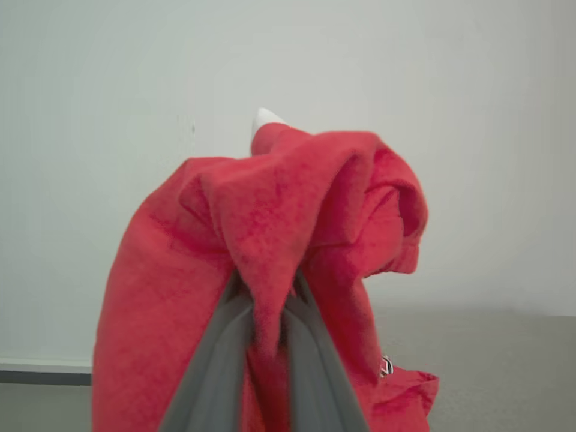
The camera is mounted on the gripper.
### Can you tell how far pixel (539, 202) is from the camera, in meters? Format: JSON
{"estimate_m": 0.668}

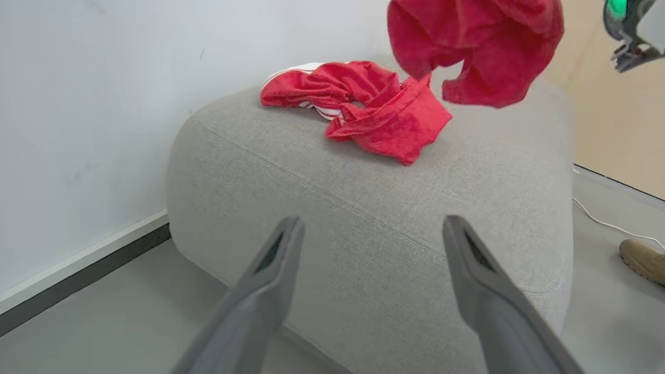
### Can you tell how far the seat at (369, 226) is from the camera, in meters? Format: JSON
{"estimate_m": 0.369}

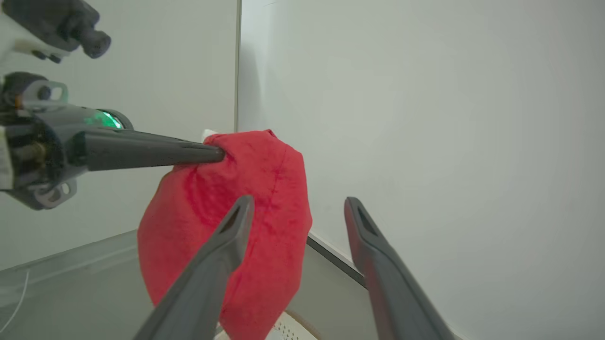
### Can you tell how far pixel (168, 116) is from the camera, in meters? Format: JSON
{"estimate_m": 0.692}

